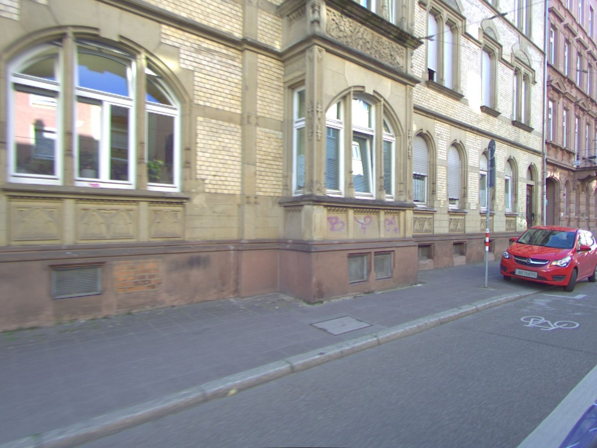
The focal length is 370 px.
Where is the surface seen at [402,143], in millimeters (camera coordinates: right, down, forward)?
(2398, -1789, 8439)

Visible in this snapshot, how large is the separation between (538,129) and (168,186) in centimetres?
1705

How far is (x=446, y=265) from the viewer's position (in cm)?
1147

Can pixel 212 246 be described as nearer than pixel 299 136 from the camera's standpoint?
Yes

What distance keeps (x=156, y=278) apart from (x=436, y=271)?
764cm

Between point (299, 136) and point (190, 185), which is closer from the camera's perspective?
point (190, 185)

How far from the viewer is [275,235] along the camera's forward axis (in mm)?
7328

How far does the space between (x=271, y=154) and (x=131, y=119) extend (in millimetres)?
2527

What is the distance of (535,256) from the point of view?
346 inches

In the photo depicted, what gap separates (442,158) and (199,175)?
318 inches

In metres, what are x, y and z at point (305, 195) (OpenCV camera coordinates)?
(0.13, -0.51, 6.77)

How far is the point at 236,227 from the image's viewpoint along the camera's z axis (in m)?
6.89

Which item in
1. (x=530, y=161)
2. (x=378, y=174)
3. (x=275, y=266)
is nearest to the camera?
(x=275, y=266)

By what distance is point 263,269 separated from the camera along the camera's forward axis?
23.1 feet

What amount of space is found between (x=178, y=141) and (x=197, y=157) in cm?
46

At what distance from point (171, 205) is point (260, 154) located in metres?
1.91

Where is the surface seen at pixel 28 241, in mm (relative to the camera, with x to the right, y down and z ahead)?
(-3582, 223, 5000)

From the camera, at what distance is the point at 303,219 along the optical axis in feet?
22.8

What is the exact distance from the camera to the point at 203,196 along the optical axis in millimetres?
6498

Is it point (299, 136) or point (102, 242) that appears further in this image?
point (299, 136)

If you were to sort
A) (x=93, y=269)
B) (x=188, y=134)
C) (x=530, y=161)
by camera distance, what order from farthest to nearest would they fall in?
(x=530, y=161) > (x=188, y=134) > (x=93, y=269)

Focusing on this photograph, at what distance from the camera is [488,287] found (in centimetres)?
823

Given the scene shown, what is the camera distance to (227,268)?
670 cm
